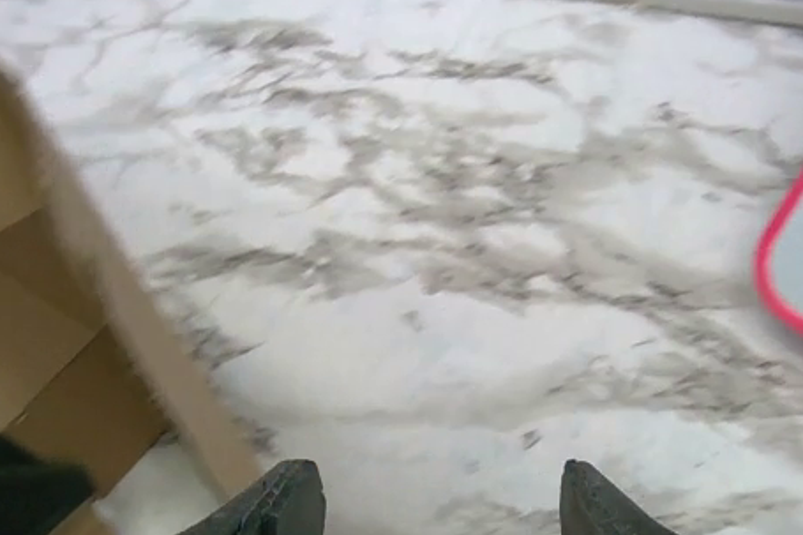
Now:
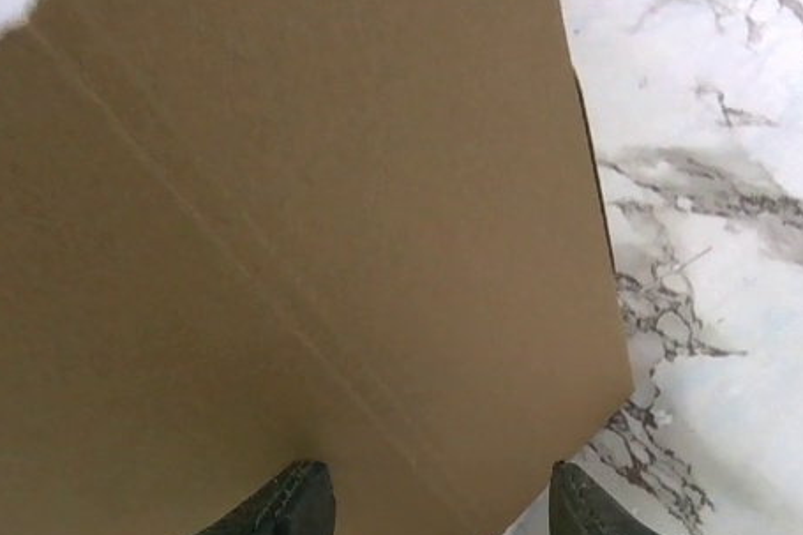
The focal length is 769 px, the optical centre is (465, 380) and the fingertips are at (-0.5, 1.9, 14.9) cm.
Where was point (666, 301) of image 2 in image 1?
[202, 336]
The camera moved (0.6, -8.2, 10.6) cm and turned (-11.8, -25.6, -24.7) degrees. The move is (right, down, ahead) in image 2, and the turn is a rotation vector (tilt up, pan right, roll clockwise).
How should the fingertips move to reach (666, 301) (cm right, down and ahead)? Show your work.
In image 1: (202, 336)
Lens distortion: small
Corrected for the turn = (202, 336) rotated by (11.8, 25.6, 24.7) degrees = (620, 147)
Parallax in y = 147 - 301 = -154 px
Pixels from centre = 147 - 380 = -233 px
Depth = (focal length × move down - pixels from centre × move ahead) / parallax = (769 × (-8.2) - (-233) × 10.6) / (-154) = (-6305.8 - (-2469.8)) / (-154) = -3836 / (-154) = 24.9 cm
Right of the camera = (x - centre x) × depth / focal length = (666 - 465) × 24.9 / 769 = 6.5 cm
Down from the camera = (y - centre y) × depth / focal length = (301 - 380) × 24.9 / 769 = -2.6 cm
From the fingertips = (right, down, depth) - fingertips = (6.5, -2.6, 24.9) - (-0.5, 1.9, 14.9) = (7.0, -4.5, 10.0) cm
If I closed now, would that point be between the fingertips? no
